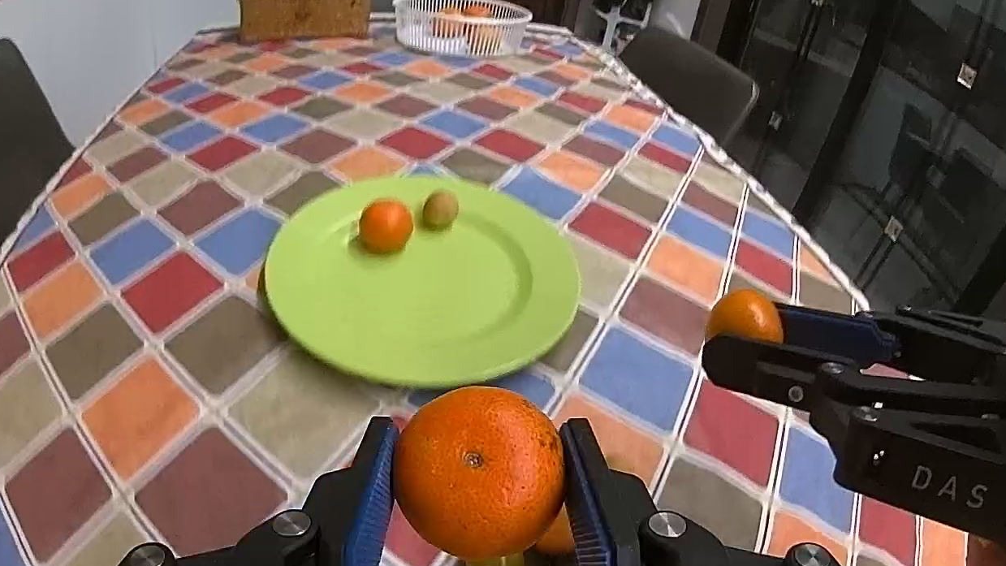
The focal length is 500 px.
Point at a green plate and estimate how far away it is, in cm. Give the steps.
Location: (472, 300)
Opposite edges: (263, 271), (579, 291)
Apparent size = √((579 − 263)² + (291 − 271)²) = 317 px
Physical size ≈ 21.9 cm
Distance = focal length × physical size ÷ apparent size = 500 × 21.9 ÷ 317 = 34.5 cm
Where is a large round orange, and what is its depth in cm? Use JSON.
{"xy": [477, 461], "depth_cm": 9.8}
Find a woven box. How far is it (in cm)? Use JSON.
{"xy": [305, 10], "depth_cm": 78.2}
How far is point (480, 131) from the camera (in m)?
0.56
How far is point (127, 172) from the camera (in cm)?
43.2
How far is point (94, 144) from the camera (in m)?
0.48
